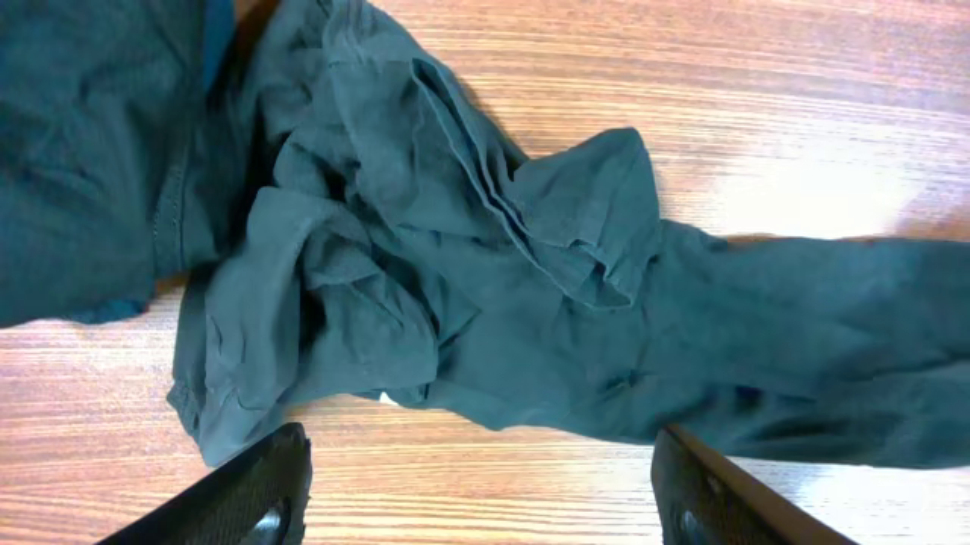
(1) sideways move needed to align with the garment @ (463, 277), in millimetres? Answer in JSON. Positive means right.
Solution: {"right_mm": -13}
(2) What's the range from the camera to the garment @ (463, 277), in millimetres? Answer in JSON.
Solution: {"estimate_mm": 286}
